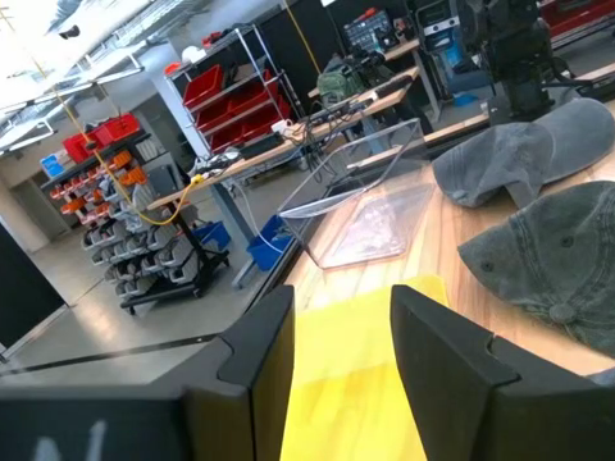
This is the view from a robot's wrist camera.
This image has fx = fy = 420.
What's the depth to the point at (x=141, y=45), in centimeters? 494.7 cm
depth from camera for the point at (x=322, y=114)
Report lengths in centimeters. 229.5 cm
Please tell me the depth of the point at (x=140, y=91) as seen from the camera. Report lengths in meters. 5.118 m
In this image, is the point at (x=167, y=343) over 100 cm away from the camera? yes
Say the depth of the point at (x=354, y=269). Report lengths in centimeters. 53.2 cm
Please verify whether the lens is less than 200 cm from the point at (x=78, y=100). no
